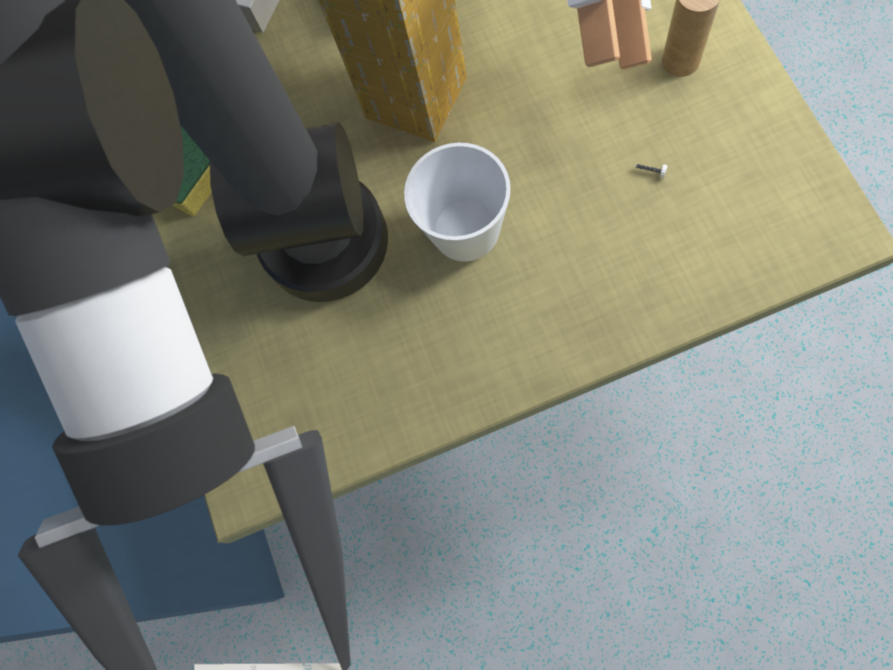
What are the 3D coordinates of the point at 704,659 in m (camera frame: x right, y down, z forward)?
(0.384, 0.482, 1.169)

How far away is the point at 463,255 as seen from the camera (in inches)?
26.09

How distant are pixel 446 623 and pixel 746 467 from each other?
1.742 ft

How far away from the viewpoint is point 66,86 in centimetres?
26.9

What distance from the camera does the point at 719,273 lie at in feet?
2.159

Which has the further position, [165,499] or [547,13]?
[547,13]

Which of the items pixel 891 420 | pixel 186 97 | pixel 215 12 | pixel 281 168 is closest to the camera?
pixel 215 12

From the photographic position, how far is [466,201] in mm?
698

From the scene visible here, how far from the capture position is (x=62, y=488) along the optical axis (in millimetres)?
766

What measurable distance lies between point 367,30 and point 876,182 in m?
1.090

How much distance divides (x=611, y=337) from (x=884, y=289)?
0.864 meters

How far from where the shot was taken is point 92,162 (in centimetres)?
28.0

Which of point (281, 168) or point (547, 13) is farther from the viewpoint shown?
point (547, 13)

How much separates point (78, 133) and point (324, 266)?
0.391 m

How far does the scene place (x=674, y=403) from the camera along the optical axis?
1.277 metres

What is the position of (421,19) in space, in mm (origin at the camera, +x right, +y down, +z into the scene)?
(-19, -236, 588)

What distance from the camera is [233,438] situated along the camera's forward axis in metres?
0.341
